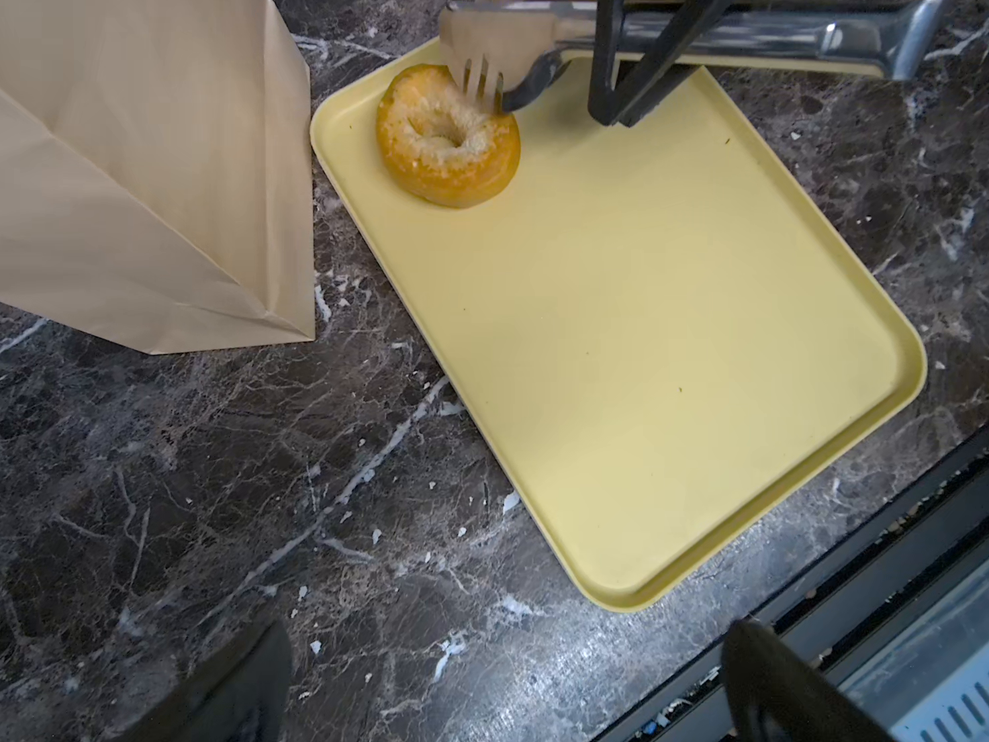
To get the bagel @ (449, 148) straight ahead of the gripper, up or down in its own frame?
up
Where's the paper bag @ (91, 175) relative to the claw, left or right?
left
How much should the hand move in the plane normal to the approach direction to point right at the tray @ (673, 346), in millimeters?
113 to the right / 26 down
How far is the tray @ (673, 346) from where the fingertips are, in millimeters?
250
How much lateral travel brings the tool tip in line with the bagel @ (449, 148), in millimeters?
38 to the left
